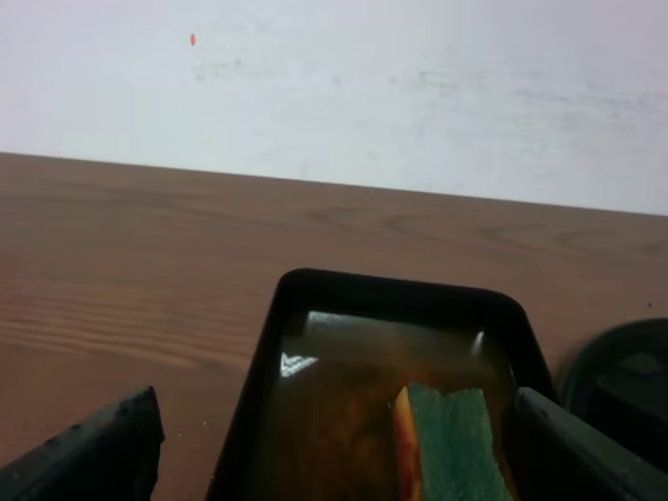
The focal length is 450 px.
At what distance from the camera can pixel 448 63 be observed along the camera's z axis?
52.4cm

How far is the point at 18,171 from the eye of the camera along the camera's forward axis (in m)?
0.575

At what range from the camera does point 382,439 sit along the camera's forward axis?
10.88 inches

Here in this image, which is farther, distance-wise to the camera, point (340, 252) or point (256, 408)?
point (340, 252)

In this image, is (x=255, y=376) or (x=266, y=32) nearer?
(x=255, y=376)

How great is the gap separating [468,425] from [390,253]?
0.234 m

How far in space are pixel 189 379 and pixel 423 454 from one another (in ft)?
0.537

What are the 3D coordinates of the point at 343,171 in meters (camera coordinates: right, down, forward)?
(0.012, -0.104, 0.599)

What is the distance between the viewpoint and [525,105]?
549 mm

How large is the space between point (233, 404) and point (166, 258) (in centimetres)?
19.1

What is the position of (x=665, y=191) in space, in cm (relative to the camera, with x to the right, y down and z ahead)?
(44.8, -8.0, 60.4)

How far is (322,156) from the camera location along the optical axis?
1.932ft

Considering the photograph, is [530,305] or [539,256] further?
[539,256]

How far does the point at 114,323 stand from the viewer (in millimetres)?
351

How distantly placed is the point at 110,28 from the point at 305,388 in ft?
1.605

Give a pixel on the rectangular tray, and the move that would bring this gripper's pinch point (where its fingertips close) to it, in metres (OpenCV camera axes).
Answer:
(386, 285), offset (0.043, -0.006, 0.266)

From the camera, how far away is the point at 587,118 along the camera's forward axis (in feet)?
1.833

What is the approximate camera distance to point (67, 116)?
59.4 centimetres
